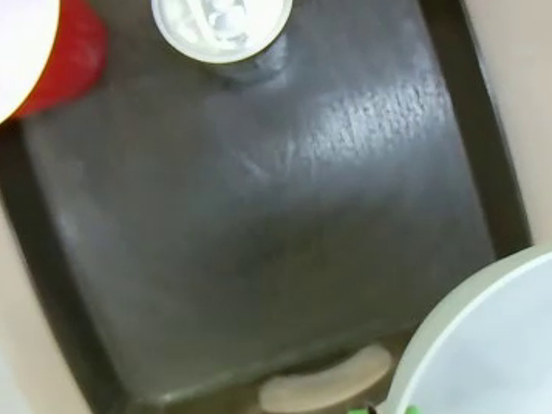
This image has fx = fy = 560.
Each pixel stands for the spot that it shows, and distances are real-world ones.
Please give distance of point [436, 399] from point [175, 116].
~220 millimetres
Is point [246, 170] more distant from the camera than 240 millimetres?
Yes.
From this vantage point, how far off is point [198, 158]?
312 millimetres or so.
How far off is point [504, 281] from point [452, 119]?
Approximately 204 millimetres.
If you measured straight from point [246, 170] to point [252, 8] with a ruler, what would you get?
Close to 139 millimetres.
